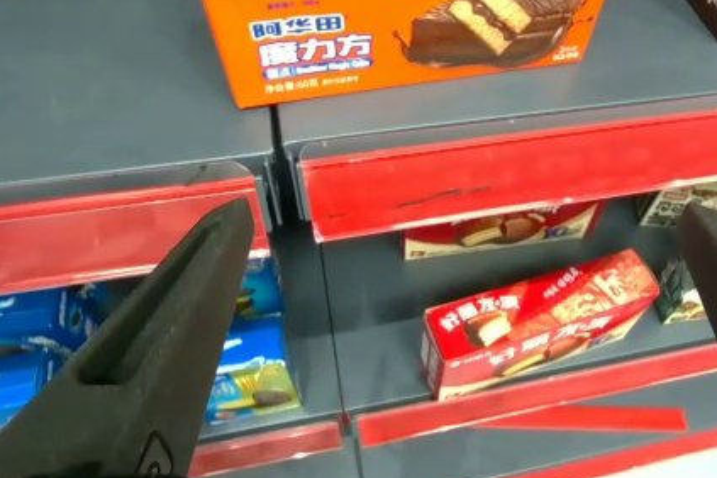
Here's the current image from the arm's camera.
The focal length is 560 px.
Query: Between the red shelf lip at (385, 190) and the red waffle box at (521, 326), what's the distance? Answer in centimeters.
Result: 32
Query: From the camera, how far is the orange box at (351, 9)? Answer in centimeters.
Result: 23
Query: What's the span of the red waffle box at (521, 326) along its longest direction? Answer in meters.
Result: 0.26
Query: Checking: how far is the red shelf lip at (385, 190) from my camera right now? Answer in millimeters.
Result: 259
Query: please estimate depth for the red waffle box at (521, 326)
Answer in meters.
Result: 0.54
